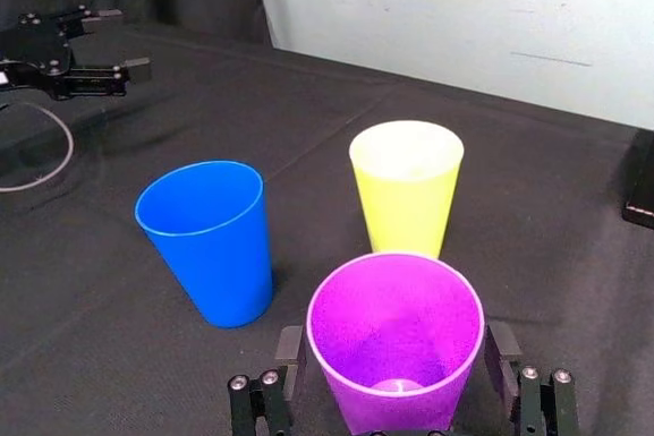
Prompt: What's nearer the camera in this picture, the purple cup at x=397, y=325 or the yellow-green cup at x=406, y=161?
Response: the purple cup

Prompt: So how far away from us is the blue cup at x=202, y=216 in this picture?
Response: 26.4 centimetres

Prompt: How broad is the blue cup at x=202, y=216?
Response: 5.7 centimetres

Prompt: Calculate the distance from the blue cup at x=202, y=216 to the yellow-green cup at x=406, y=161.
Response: 13.0 centimetres

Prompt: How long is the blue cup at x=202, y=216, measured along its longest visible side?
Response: 9.2 centimetres

